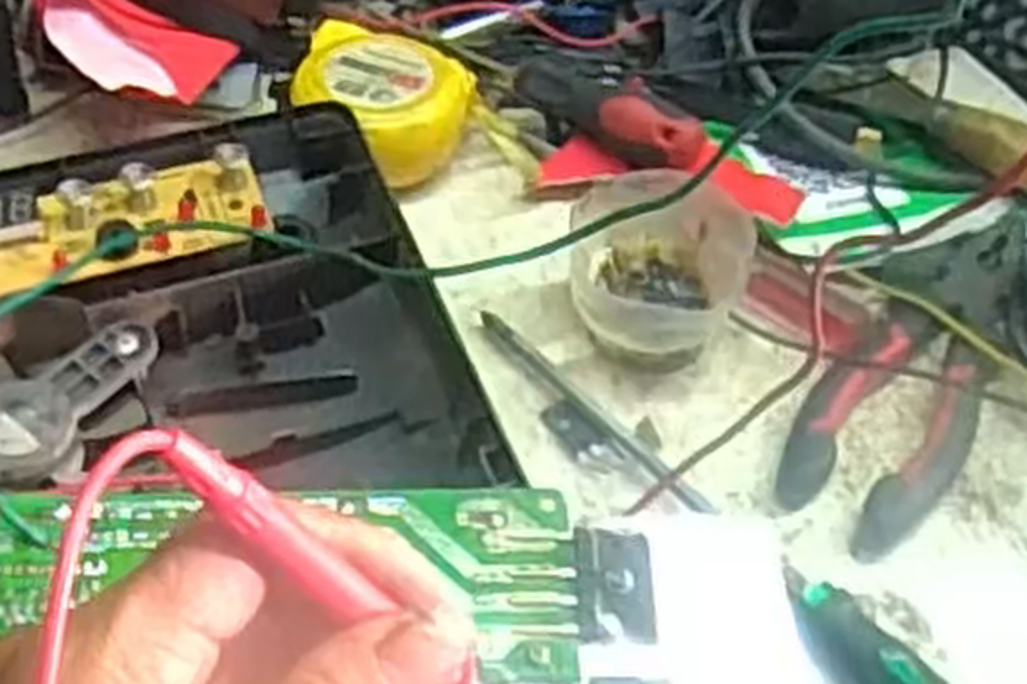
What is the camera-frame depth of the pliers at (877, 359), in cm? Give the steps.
Edges: (1022, 219), (850, 543)
True span parallel to the image plane ≈ 12.8 cm
Apparent span = √((1022 - 850)² + (543 - 219)²) = 367 px
Focal length ≈ 1360 px
Depth = focal length · true span / apparent span = 1360 · 12.8 / 367 = 47.4 cm
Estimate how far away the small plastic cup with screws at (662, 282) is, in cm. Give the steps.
Edges: (662, 170), (662, 370)
True span parallel to the image plane ≈ 7.1 cm
Apparent span = 370 - 170 = 200 px
Depth = focal length · true span / apparent span = 1360 · 7.1 / 200 = 48.3 cm
